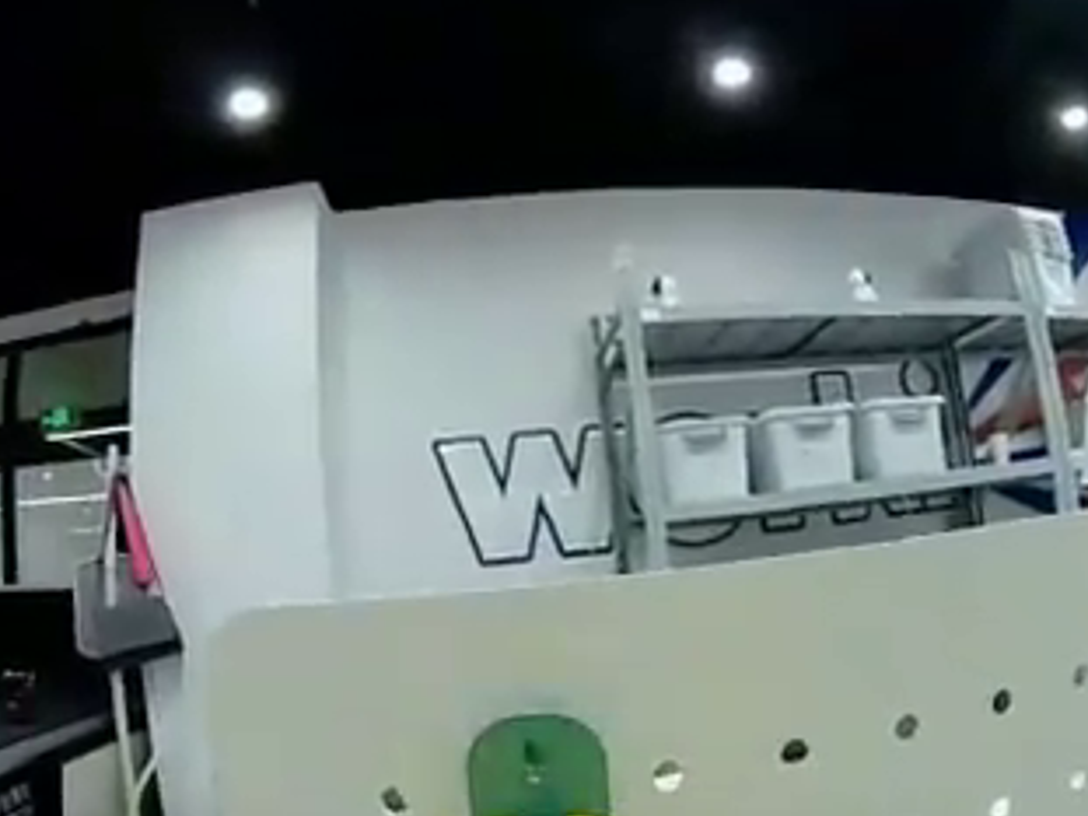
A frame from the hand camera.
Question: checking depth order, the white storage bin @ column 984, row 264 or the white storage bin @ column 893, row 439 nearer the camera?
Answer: white storage bin @ column 893, row 439

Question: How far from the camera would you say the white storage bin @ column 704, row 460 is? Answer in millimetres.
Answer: 2067

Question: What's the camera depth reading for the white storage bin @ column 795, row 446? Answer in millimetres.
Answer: 2070

